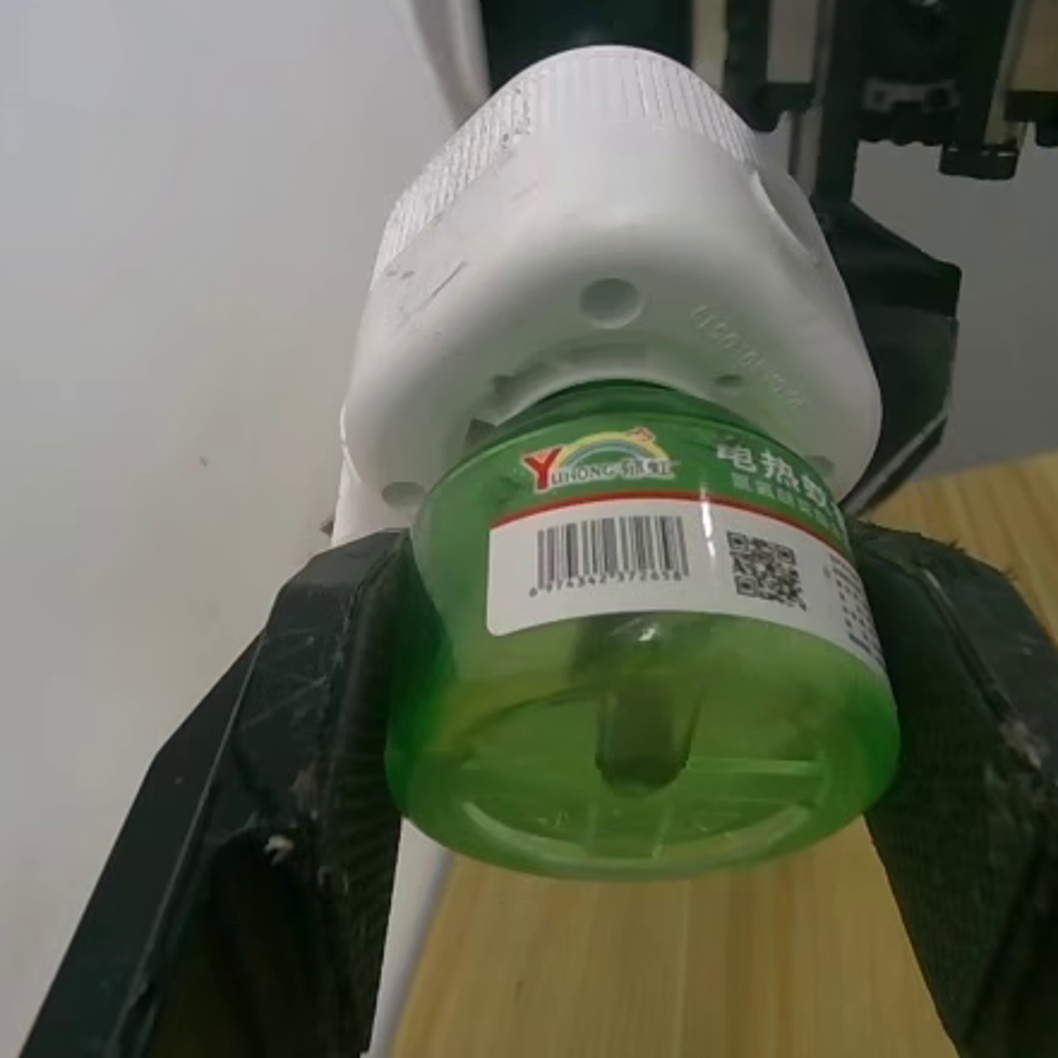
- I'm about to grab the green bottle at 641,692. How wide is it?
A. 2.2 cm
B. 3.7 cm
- B
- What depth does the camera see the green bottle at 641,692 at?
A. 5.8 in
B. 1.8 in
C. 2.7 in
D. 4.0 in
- C
